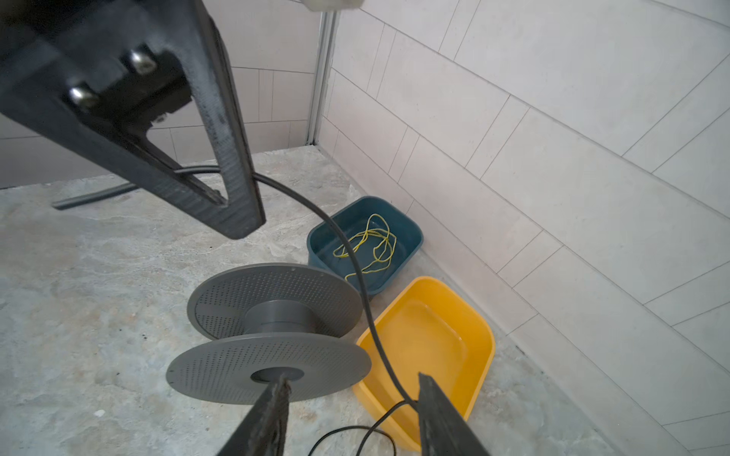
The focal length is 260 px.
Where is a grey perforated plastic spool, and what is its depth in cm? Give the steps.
Pixel: (211, 372)
Opposite edges: (166, 374), (370, 360)
Apparent span = sqrt((370 - 166)^2 + (374 - 360)^2) = 204 px
True span ≈ 17.8 cm
Depth = focal length * true span / apparent span = 260 * 17.8 / 204 = 22.7 cm
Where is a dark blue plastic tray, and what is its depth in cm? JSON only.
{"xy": [351, 217], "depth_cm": 56.6}
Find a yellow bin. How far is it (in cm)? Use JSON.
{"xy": [437, 338], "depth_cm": 46.9}
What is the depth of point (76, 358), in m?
0.32
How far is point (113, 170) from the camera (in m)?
0.09
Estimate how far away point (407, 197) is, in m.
0.64
